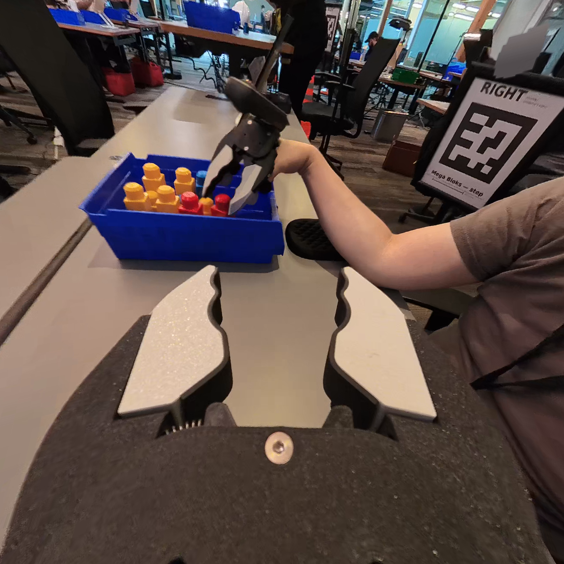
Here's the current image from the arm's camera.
Could you estimate how far the grey table at column 274, row 320 is from the camera? Reply in plain English.
That's 36.4 cm.

the depth at pixel column 535, row 448? Reply in plain English.
Its depth is about 27.9 cm.

How far away does pixel column 362, row 256 sit from the point where this was shot? Reply in plain English.
42.4 cm from the camera.

From the camera's point of view, is pixel column 558, row 252 or pixel column 118, row 520 farther away? Reply in plain English.
Pixel column 558, row 252 is deeper.

Which of these two is further from the camera: pixel column 365, row 245, pixel column 394, row 158? Reply in plain English.
Pixel column 394, row 158 is further.

